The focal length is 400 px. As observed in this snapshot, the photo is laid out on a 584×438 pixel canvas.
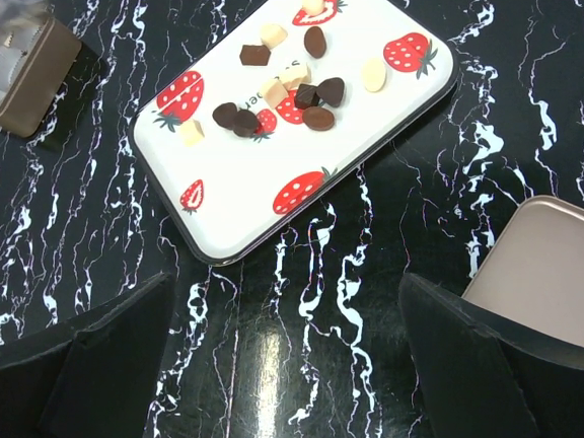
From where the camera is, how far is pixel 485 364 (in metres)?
0.08

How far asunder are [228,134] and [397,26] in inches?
9.14

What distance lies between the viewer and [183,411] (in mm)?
407

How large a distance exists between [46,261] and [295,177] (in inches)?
14.17

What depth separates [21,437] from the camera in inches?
2.55

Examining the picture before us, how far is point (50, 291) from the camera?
0.51 metres

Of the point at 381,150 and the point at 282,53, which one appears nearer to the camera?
the point at 381,150

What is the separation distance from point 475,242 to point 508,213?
4.1cm

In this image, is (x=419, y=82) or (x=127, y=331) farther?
(x=419, y=82)

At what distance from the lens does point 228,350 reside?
1.351 feet

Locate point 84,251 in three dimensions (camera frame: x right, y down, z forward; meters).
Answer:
(-0.270, 0.043, 0.511)

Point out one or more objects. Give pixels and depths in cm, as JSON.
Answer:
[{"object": "flat tan lid", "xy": [550, 274], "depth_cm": 34.0}]

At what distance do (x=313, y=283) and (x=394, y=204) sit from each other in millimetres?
115

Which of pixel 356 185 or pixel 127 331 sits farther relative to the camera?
pixel 356 185

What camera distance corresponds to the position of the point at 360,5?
0.49m

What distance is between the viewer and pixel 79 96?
60.3cm

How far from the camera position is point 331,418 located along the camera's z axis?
36.2cm

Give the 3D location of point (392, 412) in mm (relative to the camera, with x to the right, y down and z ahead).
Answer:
(90, 173, 348)
